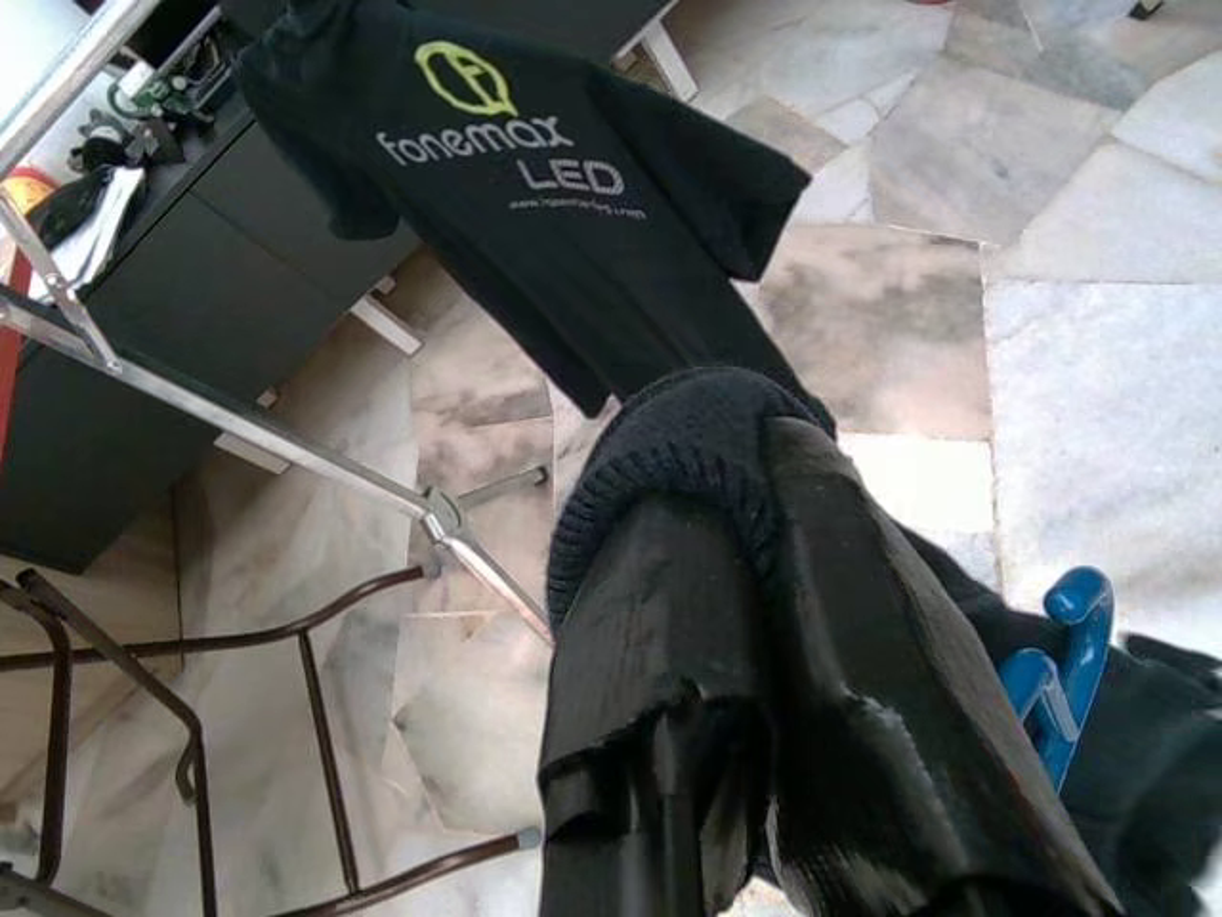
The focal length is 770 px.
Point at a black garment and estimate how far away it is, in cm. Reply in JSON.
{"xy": [587, 205], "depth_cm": 62.4}
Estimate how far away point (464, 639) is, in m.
1.205
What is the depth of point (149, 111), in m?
1.230
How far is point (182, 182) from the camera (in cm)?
115.9
